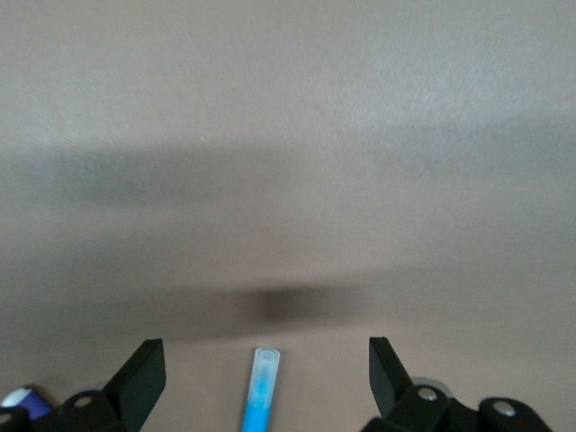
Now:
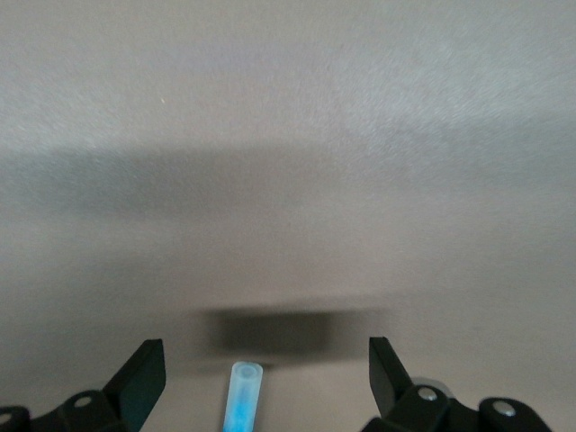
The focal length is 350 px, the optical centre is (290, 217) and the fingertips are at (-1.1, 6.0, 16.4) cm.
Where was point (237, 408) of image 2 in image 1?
[259, 384]
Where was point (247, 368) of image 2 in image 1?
[266, 352]
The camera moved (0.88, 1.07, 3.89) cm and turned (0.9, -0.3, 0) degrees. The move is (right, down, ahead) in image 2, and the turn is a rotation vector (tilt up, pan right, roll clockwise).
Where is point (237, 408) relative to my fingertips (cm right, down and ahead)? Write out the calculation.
Same point in image 1: (259, 384)
Lens distortion: small
Corrected for the turn = (259, 384) rotated by (-0.9, 0.3, 0) degrees = (261, 391)
Disparity in x = 261 - 237 = 24 px
Pixels from centre = 261 - 290 = -29 px
Depth = (focal length * move right - pixels from centre * move ahead) / disparity = (350 * 0.88 - (-29) * 3.89) / 24 = (308 - (-112.81)) / 24 = 420.81 / 24 = 17.5 cm
Right of the camera = (x - centre x) * depth / focal length = (237 - 290) * 17.5 / 350 = -2.6 cm
Down from the camera = (y - centre y) * depth / focal length = (408 - 217) * 17.5 / 350 = 9.6 cm
Offset = (right, down, depth) - fingertips = (-2.6, 9.6, 17.5) - (-1.1, 6.0, 16.4) = (-1.5, 3.6, 1.1) cm
Between the fingers? no
